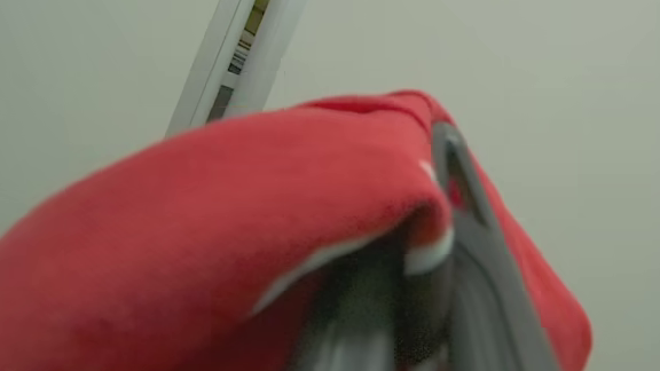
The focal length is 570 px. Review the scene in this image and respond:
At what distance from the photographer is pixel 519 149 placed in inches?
27.69

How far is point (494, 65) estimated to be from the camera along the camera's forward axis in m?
0.667

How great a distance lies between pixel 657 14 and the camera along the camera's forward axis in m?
0.717

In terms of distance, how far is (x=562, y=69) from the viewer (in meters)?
0.694

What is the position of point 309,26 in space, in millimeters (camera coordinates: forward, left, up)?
(603, 23, 171)

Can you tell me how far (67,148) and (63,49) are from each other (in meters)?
0.092

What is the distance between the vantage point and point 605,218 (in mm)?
767

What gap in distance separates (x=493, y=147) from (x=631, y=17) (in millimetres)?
282

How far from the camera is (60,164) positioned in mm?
574

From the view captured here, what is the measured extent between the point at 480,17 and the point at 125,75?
396mm

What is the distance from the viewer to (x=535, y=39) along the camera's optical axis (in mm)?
674

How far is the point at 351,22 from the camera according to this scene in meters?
0.611

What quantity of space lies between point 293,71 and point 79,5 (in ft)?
0.682

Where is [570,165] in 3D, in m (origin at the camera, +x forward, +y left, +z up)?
(0.730, -0.326, 0.024)

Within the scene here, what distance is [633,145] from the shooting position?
2.472 ft

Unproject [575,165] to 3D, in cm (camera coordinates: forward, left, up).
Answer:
(73.2, -33.5, 2.4)

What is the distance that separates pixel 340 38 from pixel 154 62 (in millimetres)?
190

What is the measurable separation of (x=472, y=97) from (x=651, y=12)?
0.314 meters
